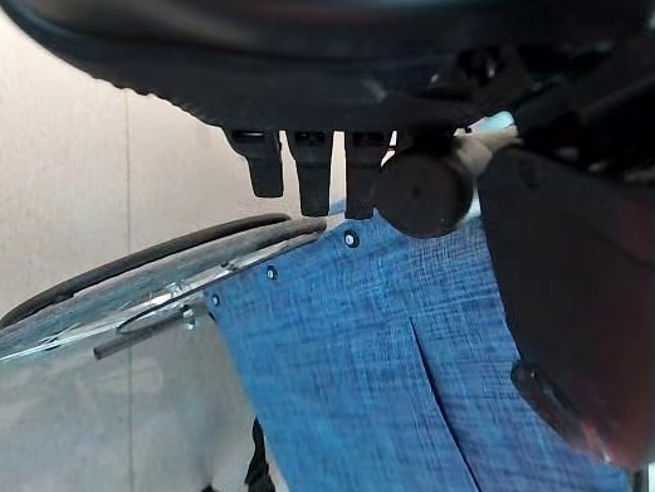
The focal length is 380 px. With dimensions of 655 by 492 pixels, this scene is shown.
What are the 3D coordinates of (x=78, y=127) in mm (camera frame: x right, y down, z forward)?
(-474, -225, 743)

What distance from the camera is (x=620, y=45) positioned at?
0.175 ft

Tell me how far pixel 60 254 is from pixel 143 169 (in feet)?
0.806

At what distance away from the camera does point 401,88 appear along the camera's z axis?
0.064 m

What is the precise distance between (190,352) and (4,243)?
0.344 meters

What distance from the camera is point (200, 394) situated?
726 mm

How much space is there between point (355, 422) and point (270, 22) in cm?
37.5

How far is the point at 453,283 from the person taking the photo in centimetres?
26.6

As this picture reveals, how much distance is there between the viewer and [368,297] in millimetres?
324

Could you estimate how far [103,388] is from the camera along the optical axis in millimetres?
623

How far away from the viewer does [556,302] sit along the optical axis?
71 mm

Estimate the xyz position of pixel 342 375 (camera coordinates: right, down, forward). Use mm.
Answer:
(15, 124, 363)

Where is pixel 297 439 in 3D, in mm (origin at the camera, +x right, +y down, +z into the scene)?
(-35, 223, 437)

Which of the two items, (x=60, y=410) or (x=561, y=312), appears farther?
(x=60, y=410)

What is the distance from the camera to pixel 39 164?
67.3cm

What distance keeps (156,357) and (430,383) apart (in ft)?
1.857

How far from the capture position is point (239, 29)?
0.049 metres

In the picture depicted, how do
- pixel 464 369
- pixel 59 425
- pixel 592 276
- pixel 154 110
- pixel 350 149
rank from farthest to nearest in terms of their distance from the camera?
pixel 154 110 → pixel 59 425 → pixel 464 369 → pixel 350 149 → pixel 592 276

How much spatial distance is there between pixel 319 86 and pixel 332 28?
0.014 m

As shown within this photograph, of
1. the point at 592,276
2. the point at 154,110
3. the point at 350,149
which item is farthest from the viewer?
the point at 154,110

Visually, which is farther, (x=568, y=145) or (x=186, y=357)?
(x=186, y=357)

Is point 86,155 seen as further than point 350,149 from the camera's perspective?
Yes
